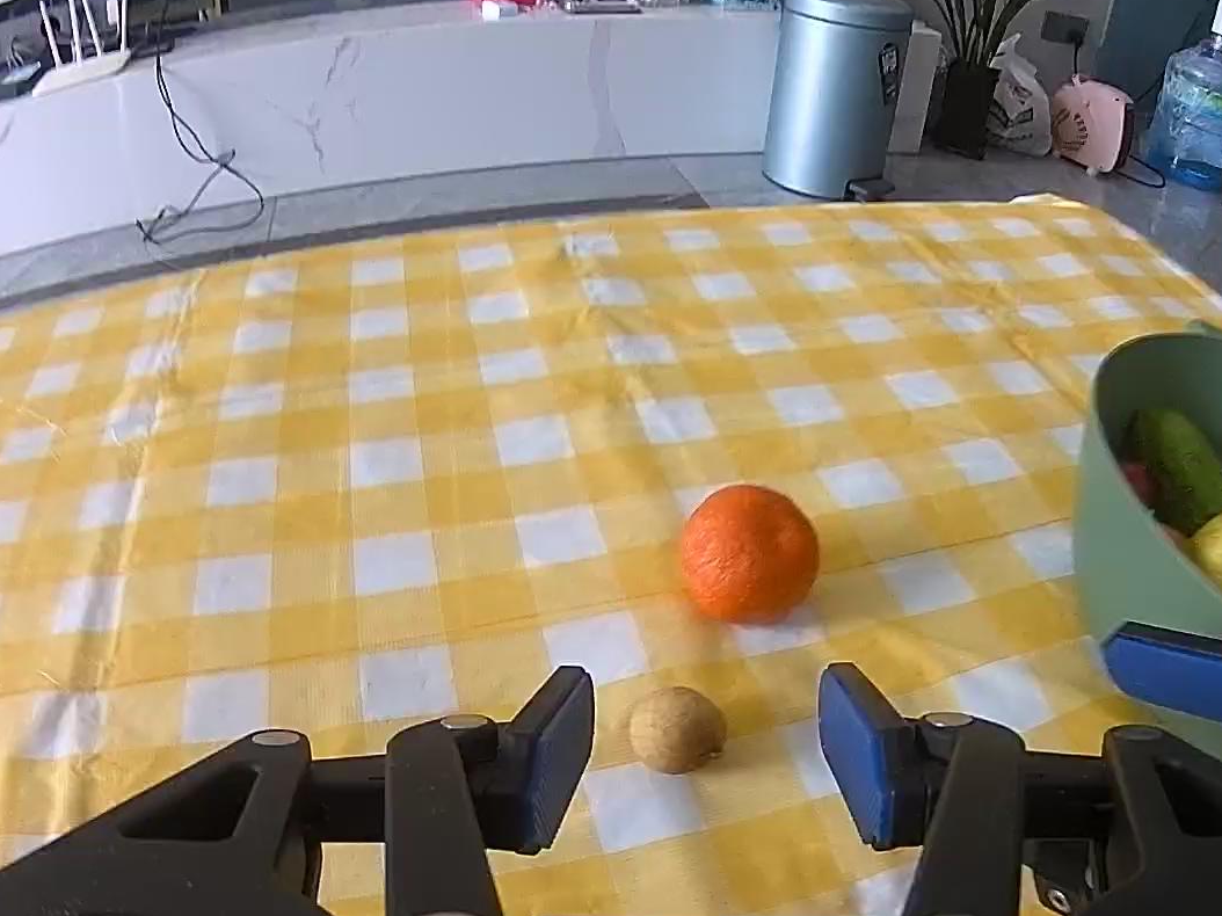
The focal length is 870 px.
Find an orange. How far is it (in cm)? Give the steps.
Position in the image: (750, 552)
Edge pixels: (678, 554), (821, 554)
Size in pixels = 821 - 678 = 143 px
True size ≈ 4.8 cm
Depth = focal length * true size / size in pixels = 870 * 4.8 / 143 = 29.2 cm
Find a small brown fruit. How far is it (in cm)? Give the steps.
Position in the image: (676, 731)
Edge pixels: (628, 731), (726, 731)
Size in pixels = 726 - 628 = 98 px
True size ≈ 2.8 cm
Depth = focal length * true size / size in pixels = 870 * 2.8 / 98 = 24.9 cm
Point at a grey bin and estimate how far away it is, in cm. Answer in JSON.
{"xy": [831, 89], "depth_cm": 149.8}
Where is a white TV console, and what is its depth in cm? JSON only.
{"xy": [468, 89], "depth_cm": 149.5}
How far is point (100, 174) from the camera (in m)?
1.28
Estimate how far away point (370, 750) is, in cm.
24.3
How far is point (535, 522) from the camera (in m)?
0.33
